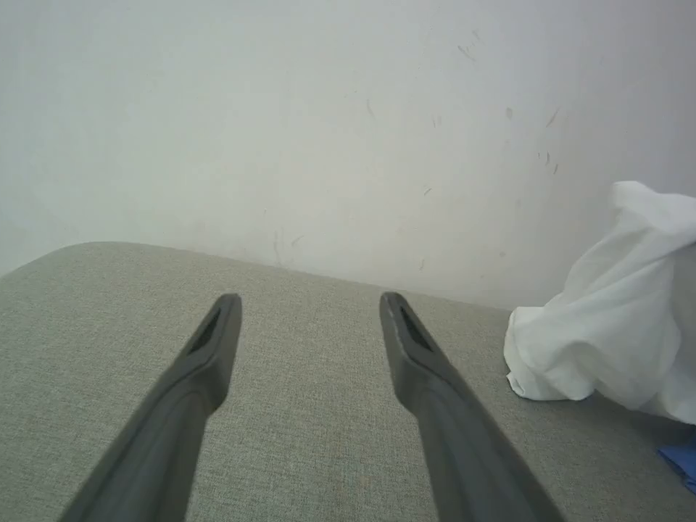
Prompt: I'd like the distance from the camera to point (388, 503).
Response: About 22.2cm.

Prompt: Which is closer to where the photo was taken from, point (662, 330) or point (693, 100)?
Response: I'd say point (662, 330).

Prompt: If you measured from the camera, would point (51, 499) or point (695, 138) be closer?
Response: I'd say point (51, 499).

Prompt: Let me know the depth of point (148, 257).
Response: About 45.4cm.

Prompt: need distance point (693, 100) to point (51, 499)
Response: About 81.8cm apart.

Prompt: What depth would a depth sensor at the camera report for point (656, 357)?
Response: 24.4cm.

